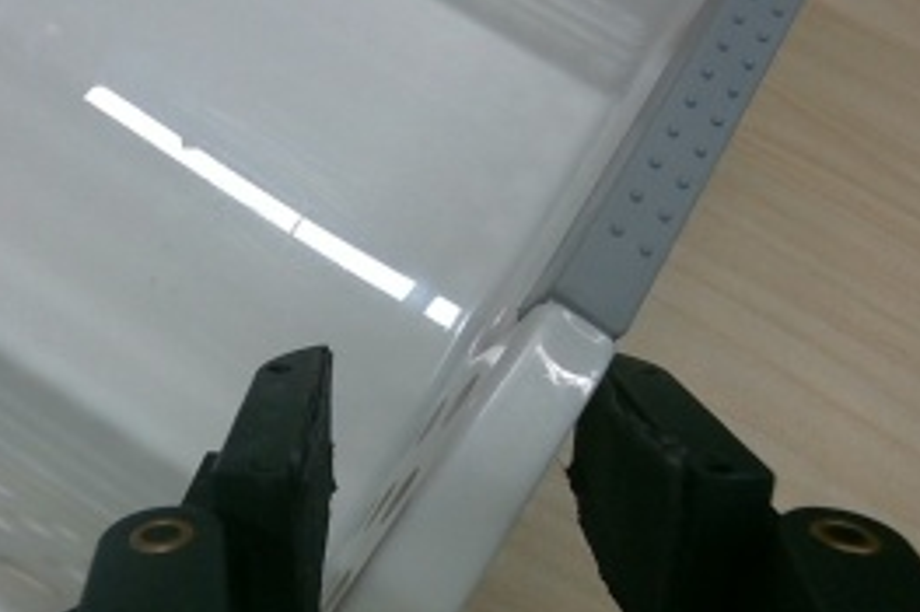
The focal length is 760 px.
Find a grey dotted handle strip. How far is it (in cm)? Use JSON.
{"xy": [697, 134], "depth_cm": 10.6}
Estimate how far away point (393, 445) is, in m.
0.17
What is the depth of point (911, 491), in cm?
17.7
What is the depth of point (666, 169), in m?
0.10
